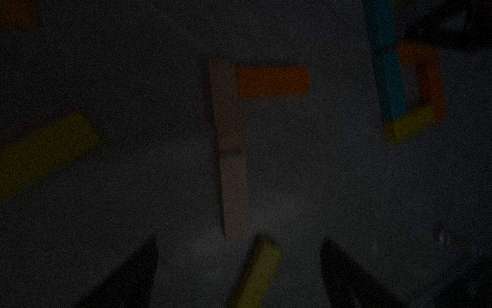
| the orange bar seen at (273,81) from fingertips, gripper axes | right: 3.6 cm / up: 6.7 cm / forward: 14.1 cm |
